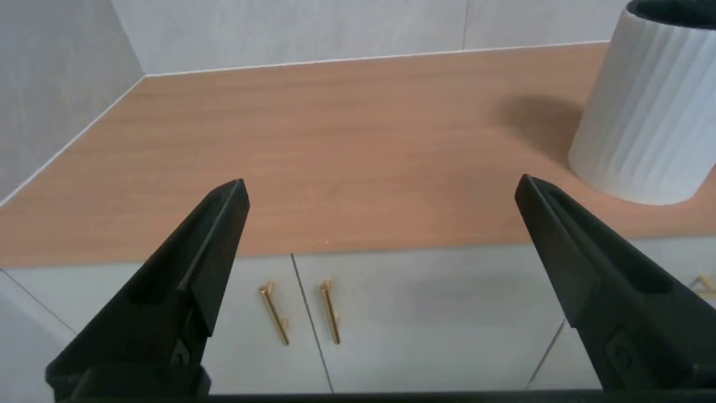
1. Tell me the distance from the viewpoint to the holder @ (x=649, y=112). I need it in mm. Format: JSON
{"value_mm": 380}
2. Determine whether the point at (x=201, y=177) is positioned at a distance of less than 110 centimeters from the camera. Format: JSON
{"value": true}
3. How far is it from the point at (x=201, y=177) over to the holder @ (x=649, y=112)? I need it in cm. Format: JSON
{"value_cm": 56.4}
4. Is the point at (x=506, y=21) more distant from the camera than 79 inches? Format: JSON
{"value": false}
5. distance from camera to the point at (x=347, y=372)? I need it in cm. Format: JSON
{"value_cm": 72.6}
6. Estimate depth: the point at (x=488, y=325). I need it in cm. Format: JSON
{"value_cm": 59.9}
